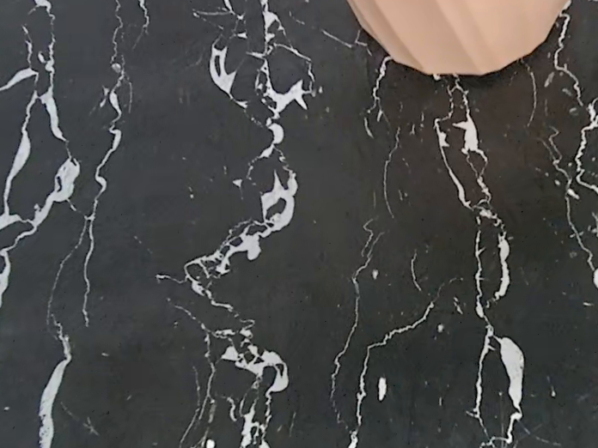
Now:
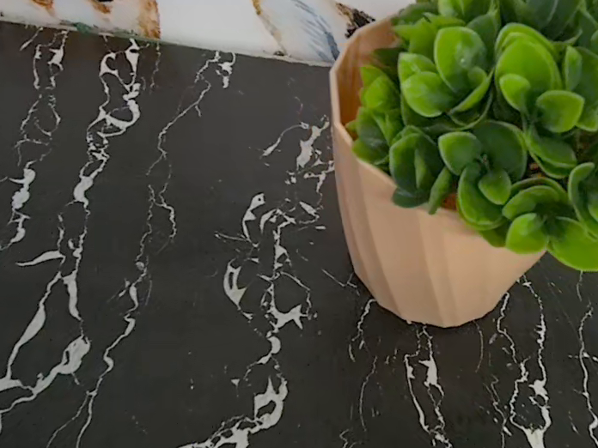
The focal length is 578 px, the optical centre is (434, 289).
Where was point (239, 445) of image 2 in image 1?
[251, 253]
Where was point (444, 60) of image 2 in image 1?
out of view
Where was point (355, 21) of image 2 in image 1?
out of view
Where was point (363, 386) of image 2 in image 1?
[386, 165]
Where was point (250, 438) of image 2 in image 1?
[262, 244]
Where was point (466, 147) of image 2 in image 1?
out of view
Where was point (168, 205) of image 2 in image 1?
out of view
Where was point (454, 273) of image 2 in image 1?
out of view
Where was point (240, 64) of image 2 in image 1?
out of view
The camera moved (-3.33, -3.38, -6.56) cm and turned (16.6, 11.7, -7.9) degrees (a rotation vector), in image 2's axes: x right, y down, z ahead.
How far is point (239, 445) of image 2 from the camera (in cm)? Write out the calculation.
Match in image 1: (251, 253)
Lens distortion: small, but non-square pixels can throw off triangulation
Depth by eye ≈ 29.5 cm
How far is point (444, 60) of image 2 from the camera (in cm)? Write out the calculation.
Match in image 1: out of view, so can't triangulate
Depth by eye ≈ 21.6 cm
